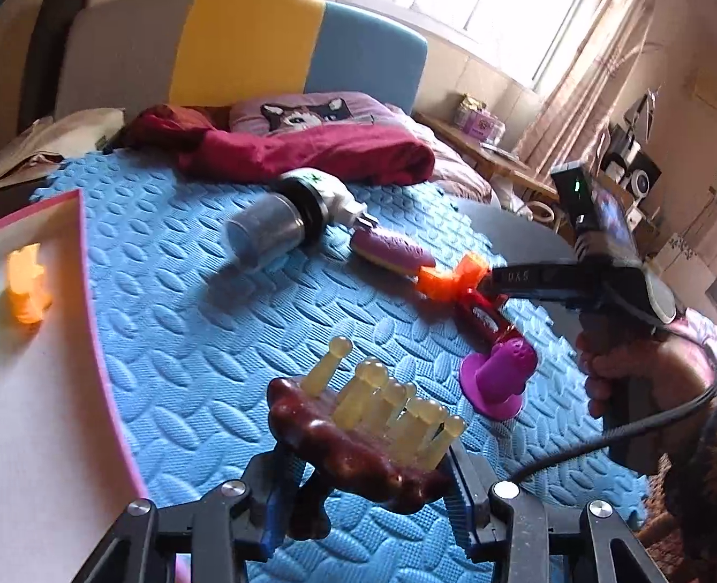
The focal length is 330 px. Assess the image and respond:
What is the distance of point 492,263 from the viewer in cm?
37.3

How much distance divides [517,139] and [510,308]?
159.4 centimetres

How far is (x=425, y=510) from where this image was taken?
0.136 meters

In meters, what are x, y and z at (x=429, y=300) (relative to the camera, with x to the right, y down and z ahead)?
(0.058, 0.007, 0.267)

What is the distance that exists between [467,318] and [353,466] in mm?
210

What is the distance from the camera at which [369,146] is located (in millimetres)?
368

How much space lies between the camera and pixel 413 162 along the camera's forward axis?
0.394 meters

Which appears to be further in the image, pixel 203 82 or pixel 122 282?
pixel 203 82

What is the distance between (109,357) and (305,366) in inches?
4.57

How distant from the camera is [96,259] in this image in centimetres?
18.7

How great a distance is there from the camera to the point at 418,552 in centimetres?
11.8

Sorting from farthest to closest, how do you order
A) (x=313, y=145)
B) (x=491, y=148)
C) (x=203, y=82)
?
(x=491, y=148) → (x=203, y=82) → (x=313, y=145)

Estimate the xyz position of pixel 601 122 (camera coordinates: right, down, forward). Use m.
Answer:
(1.252, -0.960, 1.220)

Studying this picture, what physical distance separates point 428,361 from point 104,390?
0.630 feet

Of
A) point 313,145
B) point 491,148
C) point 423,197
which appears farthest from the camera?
point 491,148

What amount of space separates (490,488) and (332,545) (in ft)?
0.285

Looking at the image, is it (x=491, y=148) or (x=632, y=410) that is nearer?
(x=632, y=410)

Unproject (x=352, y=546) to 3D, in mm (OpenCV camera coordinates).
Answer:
(-4, 112, 114)

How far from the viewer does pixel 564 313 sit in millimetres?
358

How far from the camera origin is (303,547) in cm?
10.8

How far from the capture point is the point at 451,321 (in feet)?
0.843

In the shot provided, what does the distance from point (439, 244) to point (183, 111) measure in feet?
1.684

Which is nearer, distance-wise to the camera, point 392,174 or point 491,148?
point 392,174
